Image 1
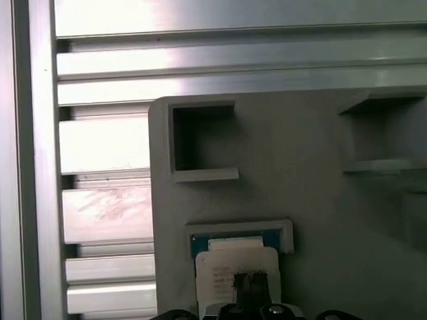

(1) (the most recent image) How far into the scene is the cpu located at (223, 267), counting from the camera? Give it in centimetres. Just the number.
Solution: 16.6
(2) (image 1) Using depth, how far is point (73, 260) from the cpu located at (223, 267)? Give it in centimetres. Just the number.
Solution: 9.0
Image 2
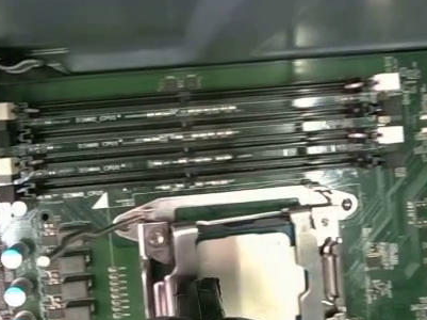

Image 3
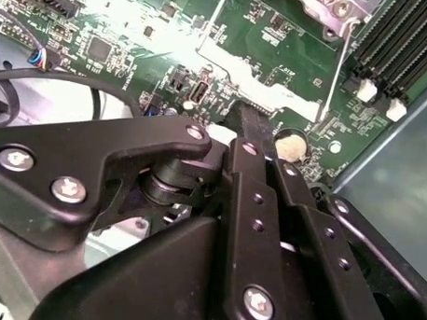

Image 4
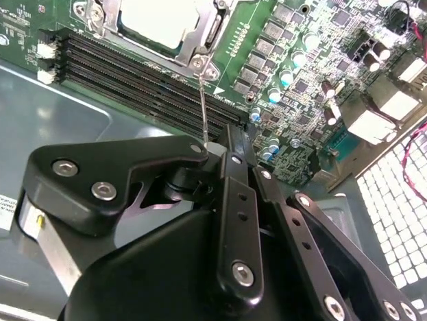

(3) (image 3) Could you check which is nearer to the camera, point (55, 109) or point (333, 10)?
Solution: point (333, 10)
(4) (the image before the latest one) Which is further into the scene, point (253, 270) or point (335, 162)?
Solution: point (335, 162)
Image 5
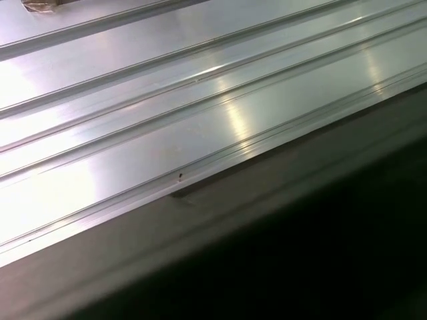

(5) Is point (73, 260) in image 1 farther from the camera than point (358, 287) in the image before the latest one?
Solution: Yes
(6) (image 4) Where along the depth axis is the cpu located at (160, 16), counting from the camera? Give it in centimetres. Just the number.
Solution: 16.3
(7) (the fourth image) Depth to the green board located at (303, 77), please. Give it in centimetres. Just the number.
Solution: 18.4
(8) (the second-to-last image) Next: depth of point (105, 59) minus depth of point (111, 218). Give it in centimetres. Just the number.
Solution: 12.1
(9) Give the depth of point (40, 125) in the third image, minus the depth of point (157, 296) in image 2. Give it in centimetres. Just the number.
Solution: -9.2
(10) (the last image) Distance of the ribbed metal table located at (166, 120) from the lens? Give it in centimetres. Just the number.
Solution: 19.2
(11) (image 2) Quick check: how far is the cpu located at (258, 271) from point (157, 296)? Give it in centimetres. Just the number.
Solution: 4.3
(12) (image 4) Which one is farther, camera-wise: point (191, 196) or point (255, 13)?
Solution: point (255, 13)
